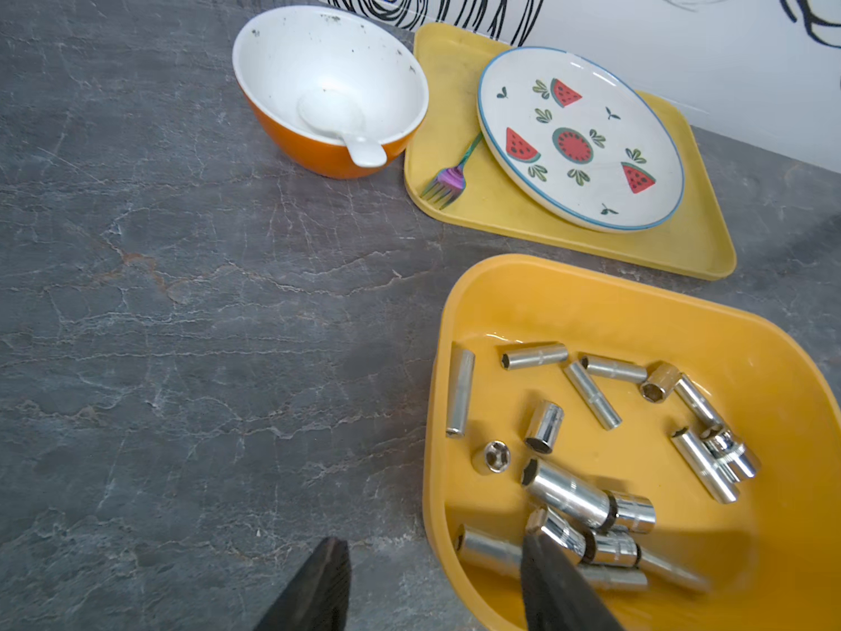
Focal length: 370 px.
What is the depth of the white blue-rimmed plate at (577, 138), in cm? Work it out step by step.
Actual size ≈ 20.4 cm
Opposite edges: (486, 67), (671, 215)
Size in the image = √((671 − 486)² + (215 − 67)²) = 237 px
Distance = focal length × actual size ÷ size in the image = 370 × 20.4 ÷ 237 = 31.8 cm
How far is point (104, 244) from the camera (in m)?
0.211
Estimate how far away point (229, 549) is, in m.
0.173
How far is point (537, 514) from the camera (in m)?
0.204
